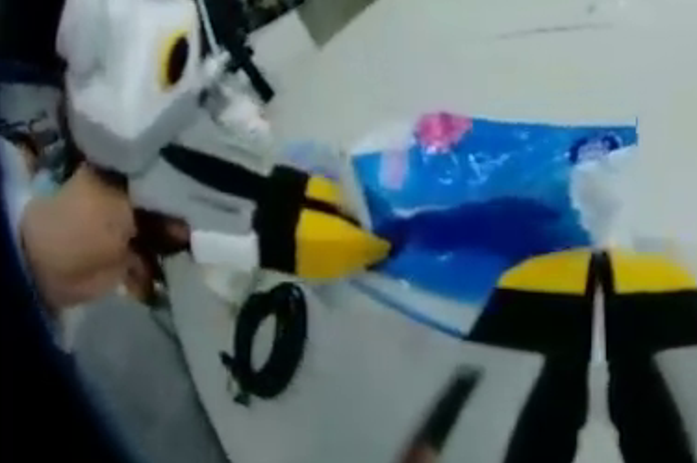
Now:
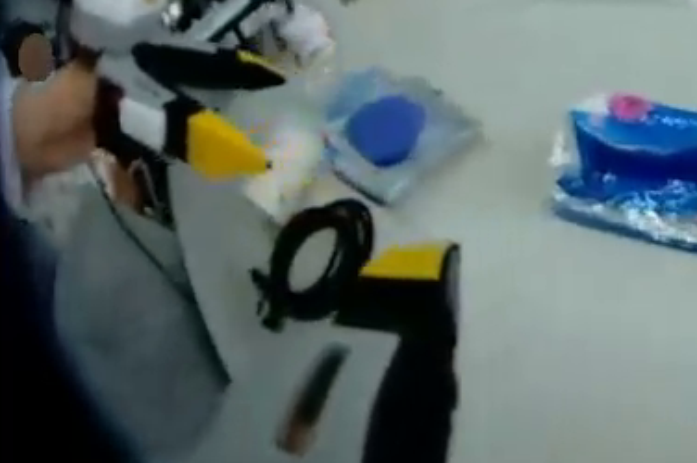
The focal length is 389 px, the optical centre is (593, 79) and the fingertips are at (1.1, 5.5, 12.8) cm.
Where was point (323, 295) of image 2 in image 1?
[270, 376]
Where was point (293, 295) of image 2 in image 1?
[253, 375]
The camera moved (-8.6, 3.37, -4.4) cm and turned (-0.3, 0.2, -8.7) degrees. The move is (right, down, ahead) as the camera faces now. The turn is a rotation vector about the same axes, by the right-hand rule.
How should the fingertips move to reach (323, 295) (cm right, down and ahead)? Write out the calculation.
In image 1: (270, 376)
Lens distortion: too large to triangulate
Depth by eye ≈ 18.8 cm
Right of the camera ≈ -18.7 cm
Down from the camera ≈ 14.9 cm
From the fingertips = (right, down, depth) - fingertips = (-18.7, 14.9, 18.8) - (1.1, 5.5, 12.8) = (-19.8, 9.4, 6.0) cm
Between the fingers? no
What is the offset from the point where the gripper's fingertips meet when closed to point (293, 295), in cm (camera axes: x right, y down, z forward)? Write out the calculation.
In image 1: (253, 375)
Lens distortion: too large to triangulate
Depth by eye ≈ 18.3 cm
Right of the camera ≈ -21.6 cm
Down from the camera ≈ 15.6 cm
From the fingertips = (right, down, depth) - fingertips = (-21.6, 15.6, 18.3) - (1.1, 5.5, 12.8) = (-22.7, 10.1, 5.5) cm
Between the fingers? no
